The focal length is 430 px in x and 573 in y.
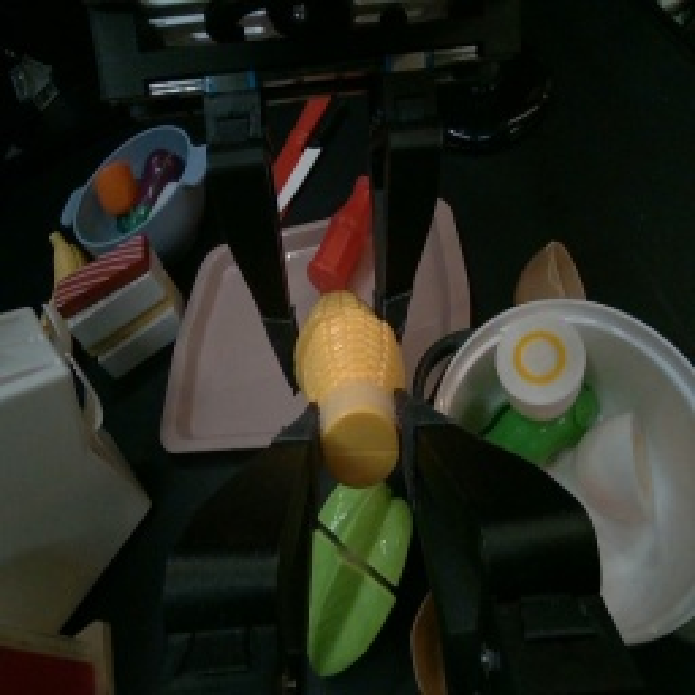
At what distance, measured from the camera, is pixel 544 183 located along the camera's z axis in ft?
0.843

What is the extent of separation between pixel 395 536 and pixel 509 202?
0.169 m

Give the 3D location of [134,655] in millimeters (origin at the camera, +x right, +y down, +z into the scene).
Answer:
(-106, 113, 208)

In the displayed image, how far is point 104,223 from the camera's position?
0.296 meters

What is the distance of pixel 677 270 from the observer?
0.697 ft

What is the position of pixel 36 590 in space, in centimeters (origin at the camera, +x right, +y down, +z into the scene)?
(-14.7, 8.5, 19.9)

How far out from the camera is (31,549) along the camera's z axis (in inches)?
7.51

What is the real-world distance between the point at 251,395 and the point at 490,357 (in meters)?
0.137

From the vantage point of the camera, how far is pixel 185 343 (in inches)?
10.40

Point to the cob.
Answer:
[354,389]

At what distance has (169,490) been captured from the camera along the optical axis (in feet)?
0.789

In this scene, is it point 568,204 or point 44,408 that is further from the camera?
point 568,204

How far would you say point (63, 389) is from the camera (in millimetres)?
177

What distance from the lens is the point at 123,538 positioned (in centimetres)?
22.7

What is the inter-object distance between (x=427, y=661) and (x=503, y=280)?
15.1cm

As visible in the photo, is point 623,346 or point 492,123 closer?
point 623,346

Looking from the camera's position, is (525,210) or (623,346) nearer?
(623,346)
